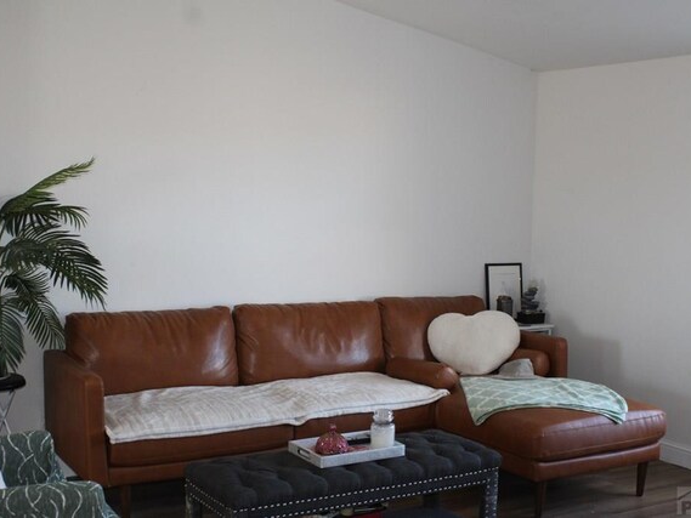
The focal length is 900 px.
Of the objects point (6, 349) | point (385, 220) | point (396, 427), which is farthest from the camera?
point (385, 220)

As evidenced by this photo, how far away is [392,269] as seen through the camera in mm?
5523

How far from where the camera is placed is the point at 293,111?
201 inches

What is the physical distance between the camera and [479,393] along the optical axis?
4.40m

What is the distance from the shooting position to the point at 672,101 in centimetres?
511

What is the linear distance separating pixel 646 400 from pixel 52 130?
3615 mm

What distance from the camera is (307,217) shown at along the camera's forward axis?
5.18 meters

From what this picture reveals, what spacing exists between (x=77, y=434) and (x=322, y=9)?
2758 mm

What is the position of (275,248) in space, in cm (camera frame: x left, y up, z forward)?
(40, 6, 507)

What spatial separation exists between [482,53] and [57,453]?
3.54 metres

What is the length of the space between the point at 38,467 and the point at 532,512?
232 cm

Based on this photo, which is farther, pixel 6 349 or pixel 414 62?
pixel 414 62

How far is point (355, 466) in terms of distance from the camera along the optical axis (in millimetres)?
3317

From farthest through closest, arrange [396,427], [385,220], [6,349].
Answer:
[385,220]
[396,427]
[6,349]

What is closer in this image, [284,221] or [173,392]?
[173,392]

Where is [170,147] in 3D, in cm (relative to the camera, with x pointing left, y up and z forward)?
(92, 59, 471)

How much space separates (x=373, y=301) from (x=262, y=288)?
0.69m

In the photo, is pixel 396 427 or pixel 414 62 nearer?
pixel 396 427

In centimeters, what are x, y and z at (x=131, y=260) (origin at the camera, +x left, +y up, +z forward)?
(110, -1, 462)

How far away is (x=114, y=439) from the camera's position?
12.1 ft

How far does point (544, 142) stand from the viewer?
5.98 m

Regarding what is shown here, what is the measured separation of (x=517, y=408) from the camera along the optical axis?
4.22m

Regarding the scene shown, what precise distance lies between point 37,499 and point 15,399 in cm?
221
